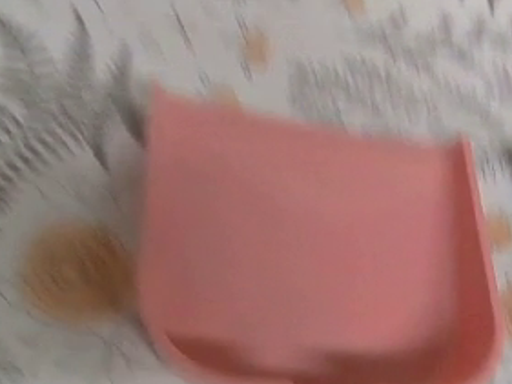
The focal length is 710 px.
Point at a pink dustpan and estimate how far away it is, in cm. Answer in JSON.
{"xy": [314, 262], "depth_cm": 28.9}
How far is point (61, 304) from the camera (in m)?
0.26
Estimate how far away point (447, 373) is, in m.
0.27
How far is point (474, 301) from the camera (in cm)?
28.2
